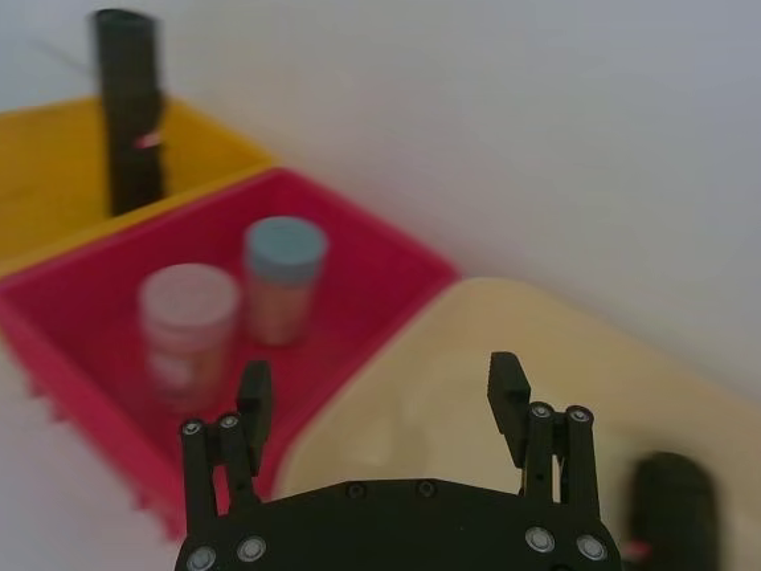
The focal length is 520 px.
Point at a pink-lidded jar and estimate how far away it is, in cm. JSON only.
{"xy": [187, 300], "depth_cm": 28.1}
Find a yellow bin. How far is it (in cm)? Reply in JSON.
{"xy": [19, 175], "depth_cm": 44.0}
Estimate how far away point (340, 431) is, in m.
0.28
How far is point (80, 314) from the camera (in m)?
0.33
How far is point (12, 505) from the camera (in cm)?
26.1
